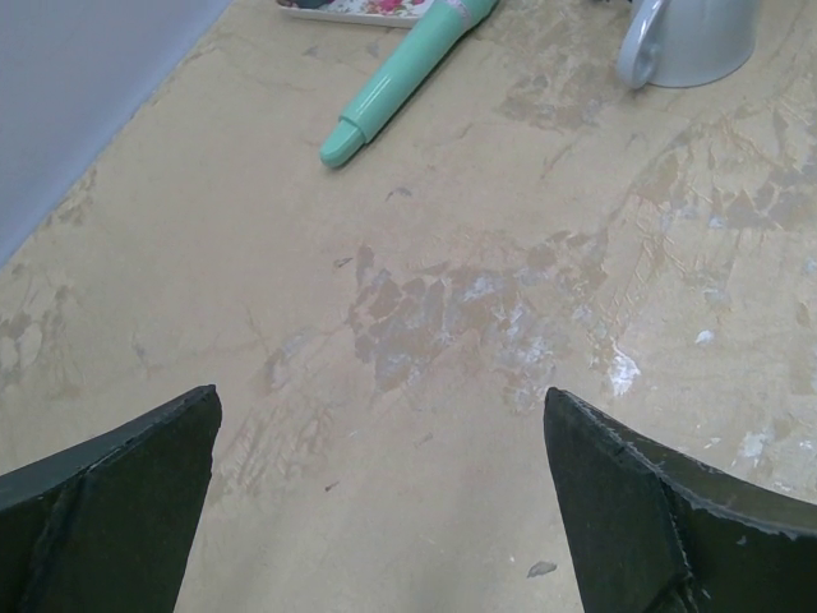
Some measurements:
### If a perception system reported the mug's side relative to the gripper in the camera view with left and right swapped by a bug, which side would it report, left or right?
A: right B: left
B

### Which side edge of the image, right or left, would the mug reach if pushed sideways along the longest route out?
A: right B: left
B

